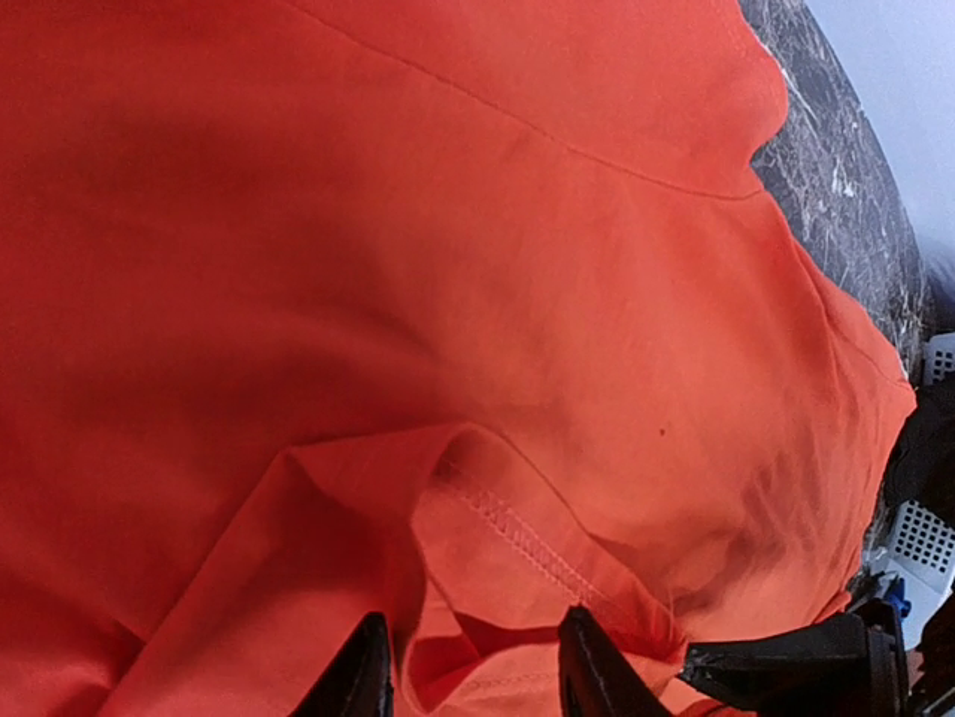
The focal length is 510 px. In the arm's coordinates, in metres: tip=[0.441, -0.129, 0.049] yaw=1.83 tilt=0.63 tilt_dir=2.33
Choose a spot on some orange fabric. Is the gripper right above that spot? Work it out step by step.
Orange fabric: pixel (415, 309)
Spot straight below the gripper: (420, 579)
Gap right in the image ≈ 0.001 m
Gap up in the image ≈ 0.063 m
Image right, in the arm's axes = (cos(yaw), sin(yaw)) = (cos(1.83), sin(1.83)) = (-0.256, 0.967)
Image up, in the arm's axes = (-sin(yaw), cos(yaw)) = (-0.967, -0.256)
Move = gap right * image right + gap up * image up = 0.001 * (-0.256, 0.967) + 0.063 * (-0.967, -0.256) = (-0.061, -0.015) m
New position = tip + move = (0.441, -0.129) + (-0.061, -0.015) = (0.380, -0.144) m
Length of the move = sqrt((-0.061)^2 + (-0.015)^2) = 0.063 m
Lined up (within 0.02 m)? 0.063 >= 0.02, so no
